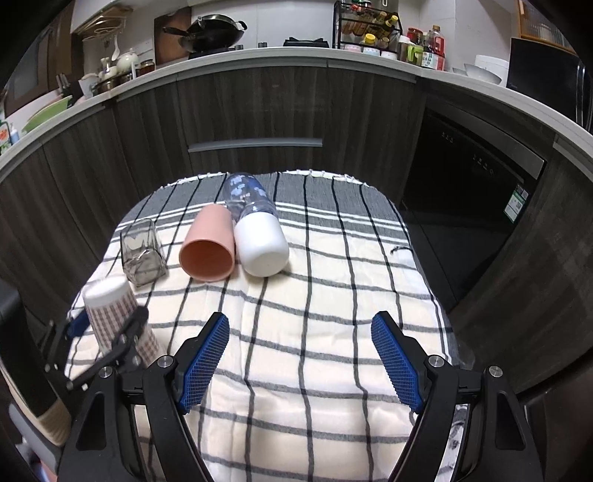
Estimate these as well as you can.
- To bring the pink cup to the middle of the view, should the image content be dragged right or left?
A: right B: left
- A
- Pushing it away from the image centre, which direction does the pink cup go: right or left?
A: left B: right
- A
